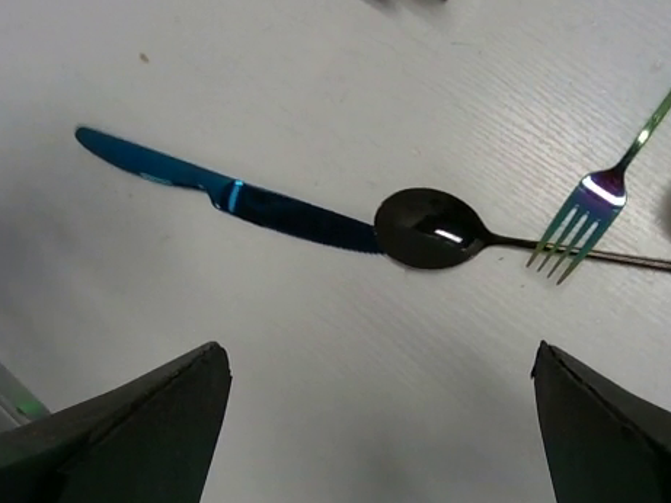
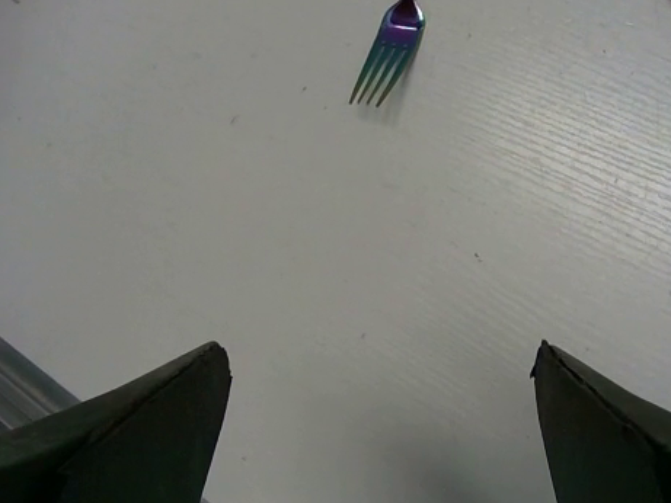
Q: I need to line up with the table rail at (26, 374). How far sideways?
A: Centering the tool tip on the table rail at (26, 374) calls for a sideways translation of 0.25 m to the left.
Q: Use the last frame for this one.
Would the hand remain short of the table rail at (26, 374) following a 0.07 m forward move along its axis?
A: yes
